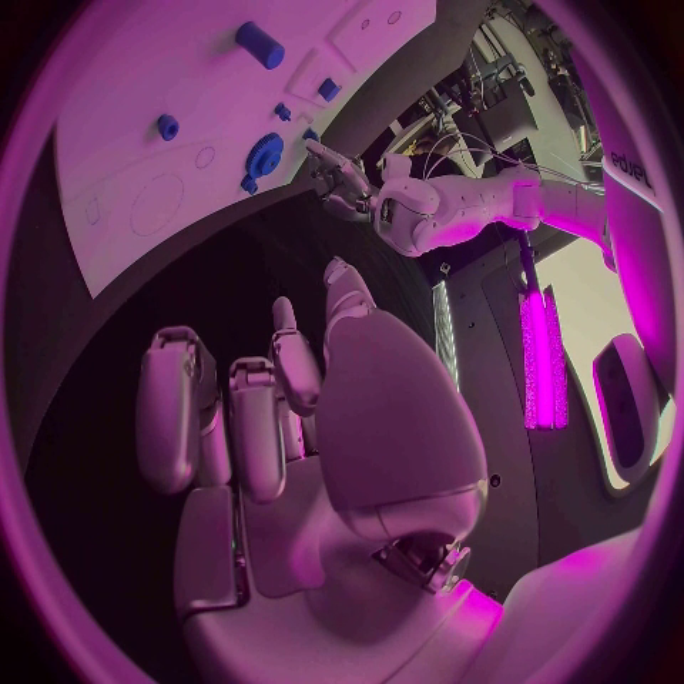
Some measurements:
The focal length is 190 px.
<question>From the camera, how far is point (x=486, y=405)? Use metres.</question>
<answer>1.237 metres</answer>
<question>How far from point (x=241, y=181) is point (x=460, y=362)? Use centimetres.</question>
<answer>192.3 centimetres</answer>
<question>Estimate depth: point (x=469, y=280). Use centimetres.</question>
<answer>203.0 centimetres</answer>
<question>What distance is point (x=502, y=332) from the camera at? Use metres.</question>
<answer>1.429 metres</answer>
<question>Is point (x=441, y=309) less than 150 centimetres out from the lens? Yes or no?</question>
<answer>no</answer>
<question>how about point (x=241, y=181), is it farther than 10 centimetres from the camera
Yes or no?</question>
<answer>yes</answer>
